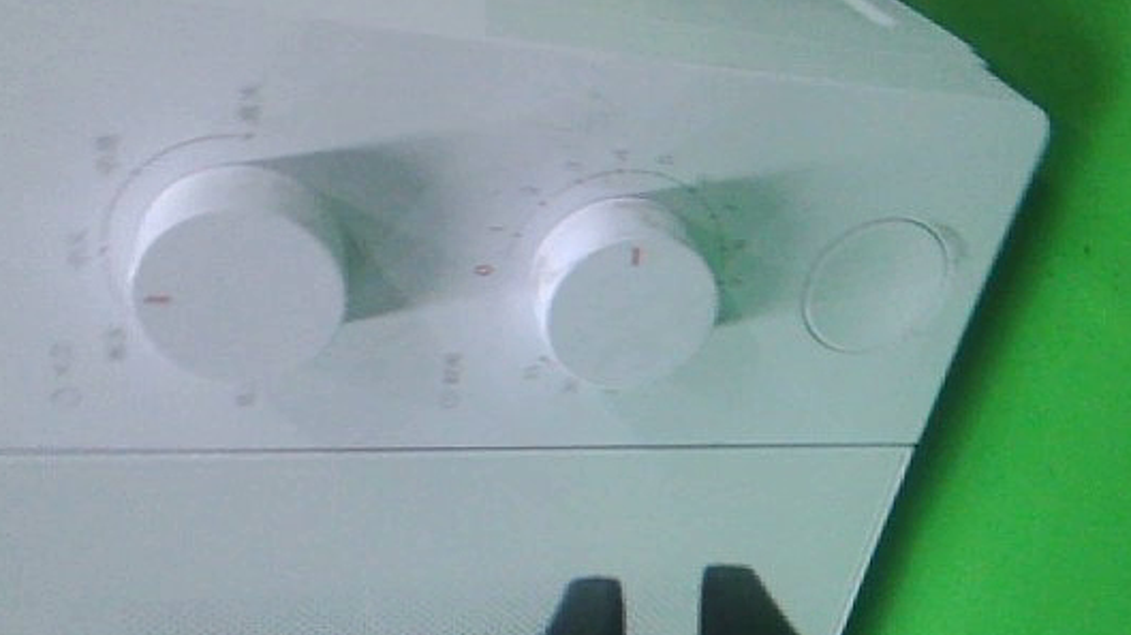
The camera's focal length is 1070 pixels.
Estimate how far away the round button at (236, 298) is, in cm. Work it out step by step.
Physical span ≈ 3.9 cm
Edges: (236, 165), (236, 379)
Span in the image = 379 - 165 = 214 px
Distance = focal length * physical span / span in the image = 1070 * 3.9 / 214 = 19.5 cm
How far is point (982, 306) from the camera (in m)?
0.273
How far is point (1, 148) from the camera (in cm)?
18.3
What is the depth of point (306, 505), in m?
0.238
